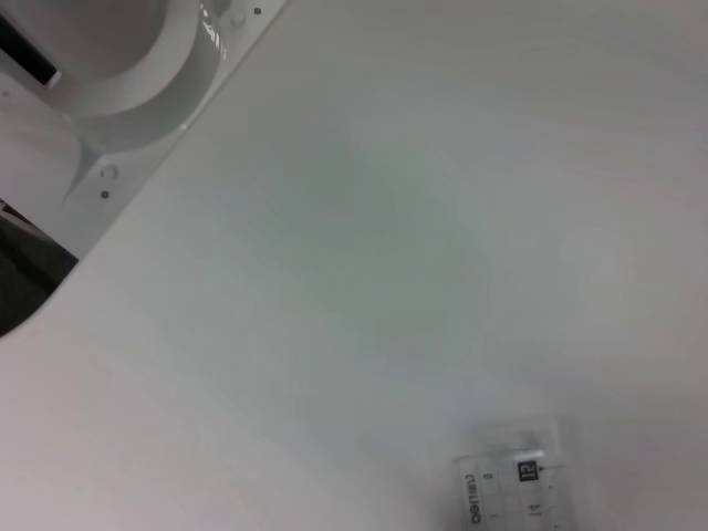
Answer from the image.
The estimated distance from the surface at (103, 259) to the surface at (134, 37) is 0.519m.
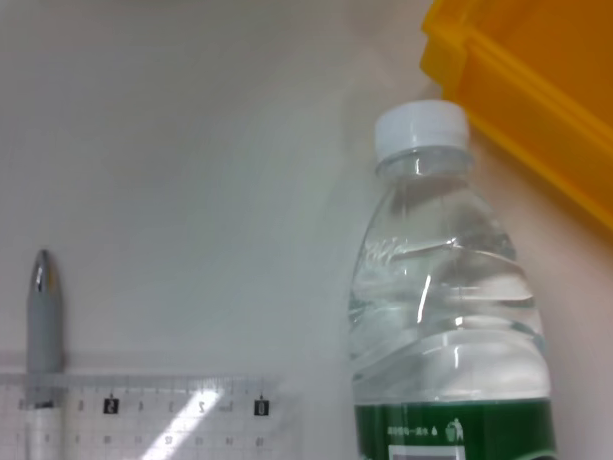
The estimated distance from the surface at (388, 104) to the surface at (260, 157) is 0.055m.
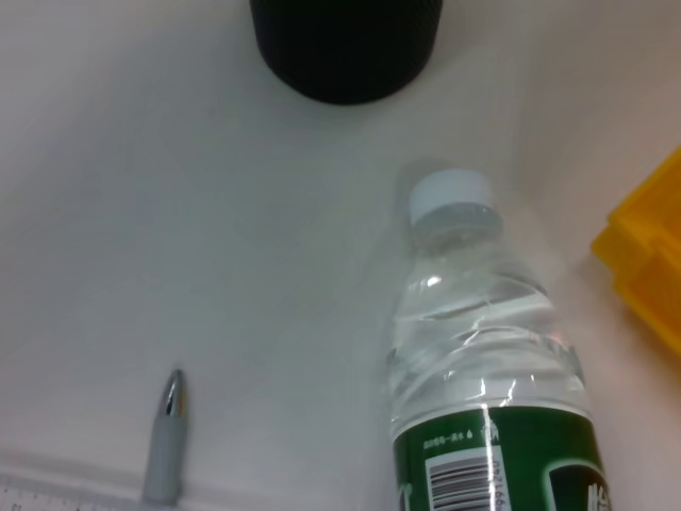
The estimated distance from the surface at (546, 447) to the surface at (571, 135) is 0.150m.
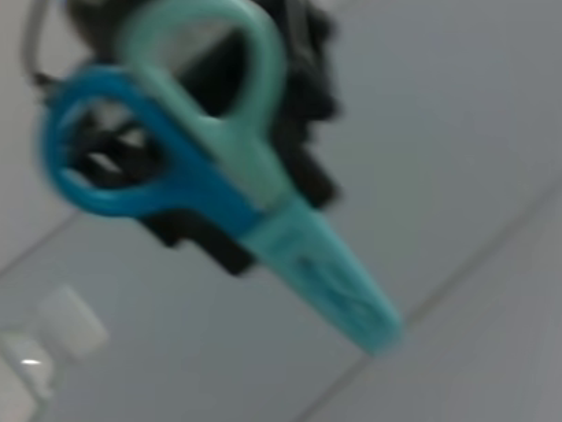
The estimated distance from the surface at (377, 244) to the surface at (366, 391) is 0.140m.
